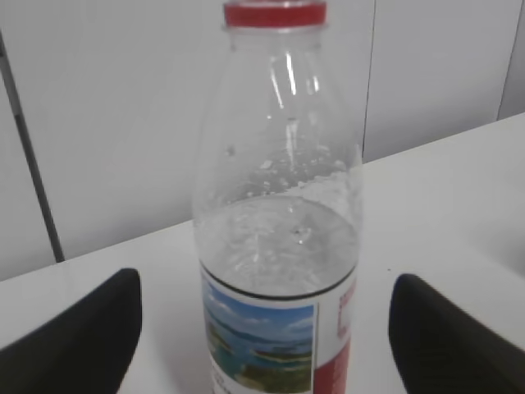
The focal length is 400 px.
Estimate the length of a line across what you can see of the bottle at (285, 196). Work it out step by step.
Actual size ≈ 18.1 cm
Edge pixels: (194, 196), (360, 196)
Size in the image = 360 - 194 = 166 px
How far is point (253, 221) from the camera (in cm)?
12.9
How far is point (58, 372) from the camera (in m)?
0.071
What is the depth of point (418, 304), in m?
0.094
